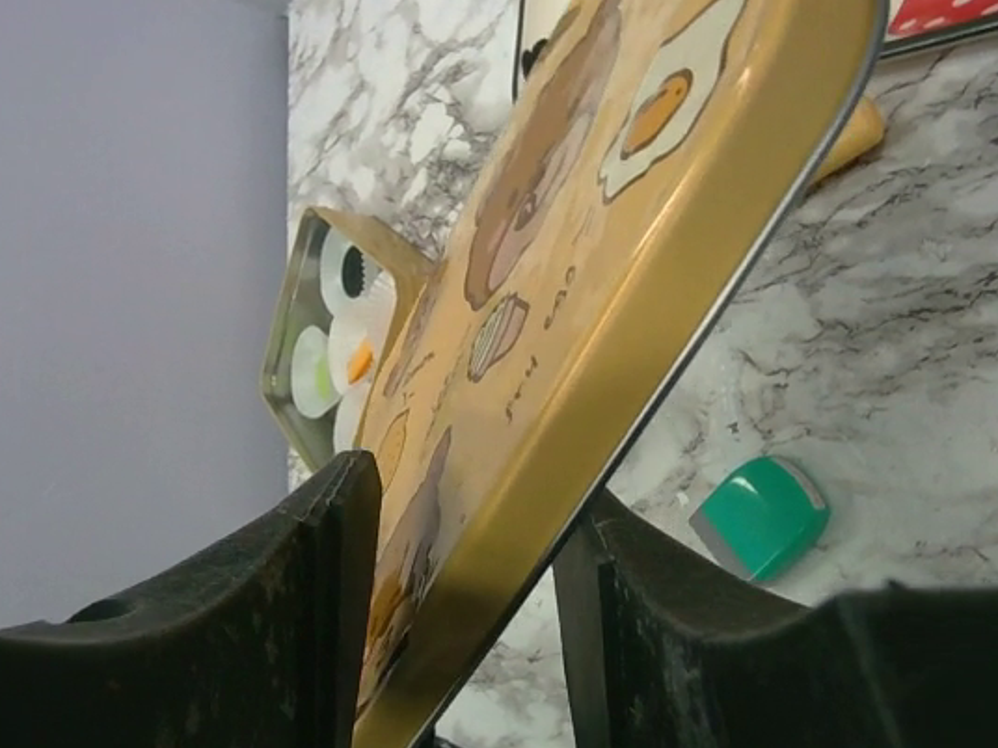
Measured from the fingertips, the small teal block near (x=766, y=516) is 20.9cm away.
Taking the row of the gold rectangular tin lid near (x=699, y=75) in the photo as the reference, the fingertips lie below it.
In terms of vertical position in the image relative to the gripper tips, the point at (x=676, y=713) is further down.
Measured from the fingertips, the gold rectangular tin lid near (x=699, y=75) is 8.7cm away.
